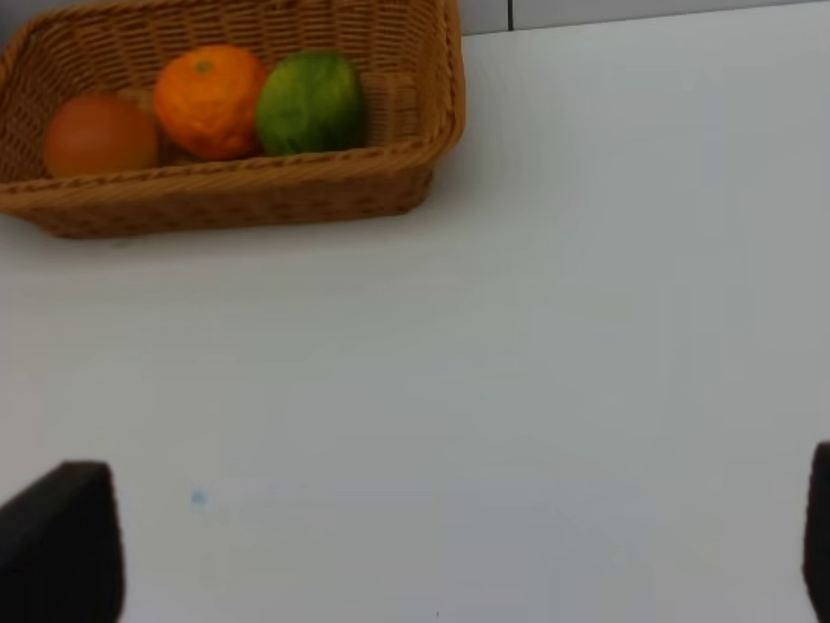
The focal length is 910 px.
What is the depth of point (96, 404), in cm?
47.6
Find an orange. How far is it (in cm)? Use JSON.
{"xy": [206, 94], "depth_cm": 54.1}
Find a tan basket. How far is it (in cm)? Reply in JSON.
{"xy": [393, 21], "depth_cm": 61.8}
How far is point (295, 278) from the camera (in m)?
0.52
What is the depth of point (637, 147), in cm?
56.7
